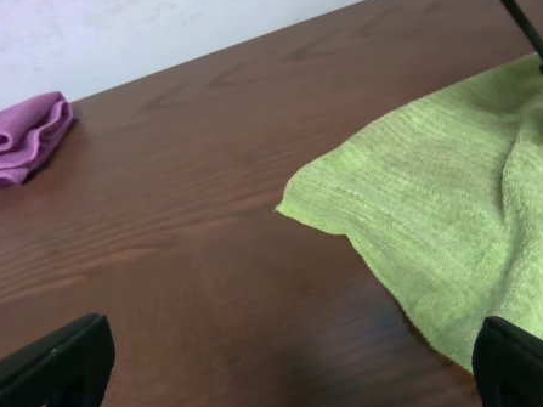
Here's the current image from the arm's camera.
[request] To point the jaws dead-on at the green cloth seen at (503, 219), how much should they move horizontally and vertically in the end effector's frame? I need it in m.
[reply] 0.146 meters to the right, 0.059 meters down.
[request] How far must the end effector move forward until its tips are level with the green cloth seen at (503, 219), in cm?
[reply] Approx. 16.2 centimeters.
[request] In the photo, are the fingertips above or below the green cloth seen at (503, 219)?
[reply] Below.
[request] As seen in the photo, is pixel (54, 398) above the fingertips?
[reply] No.
